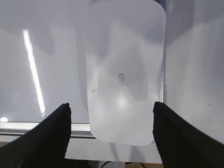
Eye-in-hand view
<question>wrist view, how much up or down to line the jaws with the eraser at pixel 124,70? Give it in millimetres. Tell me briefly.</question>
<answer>Move 22 mm up.</answer>
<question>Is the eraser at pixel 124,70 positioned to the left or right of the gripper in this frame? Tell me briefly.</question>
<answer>For the eraser at pixel 124,70, it's right.</answer>
